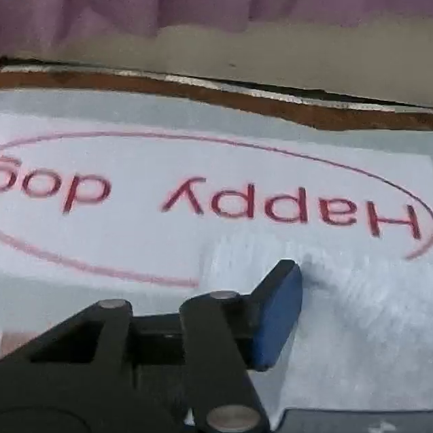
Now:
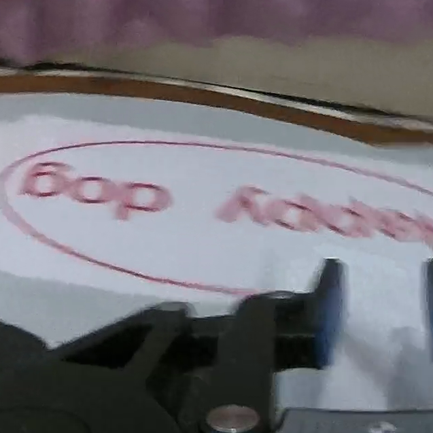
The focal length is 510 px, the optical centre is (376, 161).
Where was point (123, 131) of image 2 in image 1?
[73, 125]
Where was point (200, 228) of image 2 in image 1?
[140, 220]
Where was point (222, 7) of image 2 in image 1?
out of view
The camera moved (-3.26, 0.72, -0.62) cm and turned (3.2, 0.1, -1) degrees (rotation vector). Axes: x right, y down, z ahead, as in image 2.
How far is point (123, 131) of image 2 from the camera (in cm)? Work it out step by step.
Match in image 1: (73, 125)
Lens distortion: too large to triangulate
Depth ≈ 26.6 cm
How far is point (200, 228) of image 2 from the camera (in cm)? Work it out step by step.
Match in image 1: (140, 220)
Lens distortion: too large to triangulate
Depth ≈ 23.7 cm
